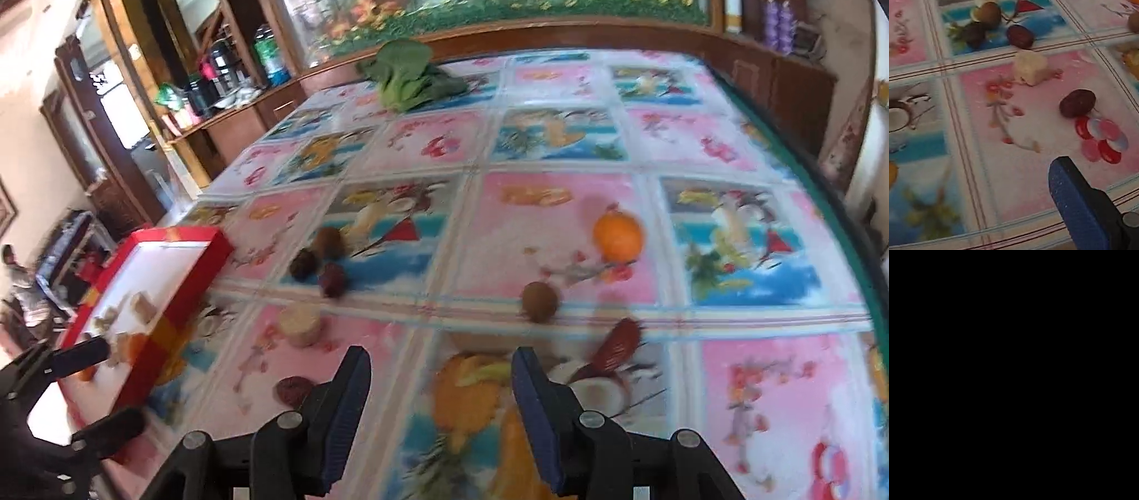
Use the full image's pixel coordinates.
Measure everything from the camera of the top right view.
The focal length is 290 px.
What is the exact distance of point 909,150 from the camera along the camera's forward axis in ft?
0.609

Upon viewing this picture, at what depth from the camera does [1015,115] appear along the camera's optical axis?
0.211 metres

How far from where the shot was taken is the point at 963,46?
24.8cm

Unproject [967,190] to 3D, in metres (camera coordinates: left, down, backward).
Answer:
(0.027, 0.042, -0.175)

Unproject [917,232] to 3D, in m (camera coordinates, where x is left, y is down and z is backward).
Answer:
(0.054, 0.066, -0.156)

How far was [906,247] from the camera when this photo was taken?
15.0 centimetres

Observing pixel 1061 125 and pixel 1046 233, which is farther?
pixel 1061 125

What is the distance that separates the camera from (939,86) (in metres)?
0.219

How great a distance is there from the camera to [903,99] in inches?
8.24

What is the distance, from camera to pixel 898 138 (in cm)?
19.0

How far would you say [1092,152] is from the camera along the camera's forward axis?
198mm

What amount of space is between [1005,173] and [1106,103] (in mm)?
101

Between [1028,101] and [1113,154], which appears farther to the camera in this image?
[1028,101]

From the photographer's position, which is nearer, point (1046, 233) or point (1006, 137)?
point (1046, 233)

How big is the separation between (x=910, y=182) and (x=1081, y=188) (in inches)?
4.69

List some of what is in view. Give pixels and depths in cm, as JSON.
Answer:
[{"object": "dark red date", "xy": [1077, 103], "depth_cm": 20.6}, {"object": "beige chunk", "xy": [1030, 68], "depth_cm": 21.9}]

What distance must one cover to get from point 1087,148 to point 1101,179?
2.4 centimetres

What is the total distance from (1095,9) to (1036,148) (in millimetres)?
194
